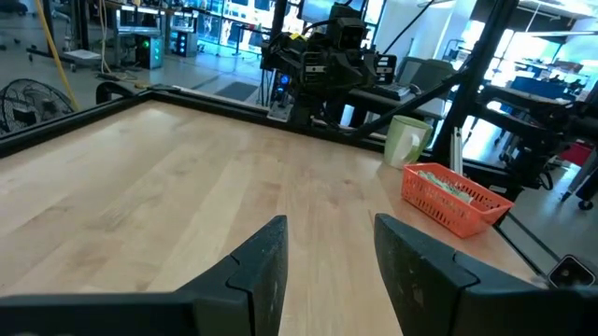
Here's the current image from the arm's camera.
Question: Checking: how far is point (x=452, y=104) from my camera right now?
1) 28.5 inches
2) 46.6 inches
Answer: 1

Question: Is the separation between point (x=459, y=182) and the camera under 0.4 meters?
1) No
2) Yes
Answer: 1

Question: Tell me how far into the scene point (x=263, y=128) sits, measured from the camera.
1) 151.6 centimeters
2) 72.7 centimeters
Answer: 2

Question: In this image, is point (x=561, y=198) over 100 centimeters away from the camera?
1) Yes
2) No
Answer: 1

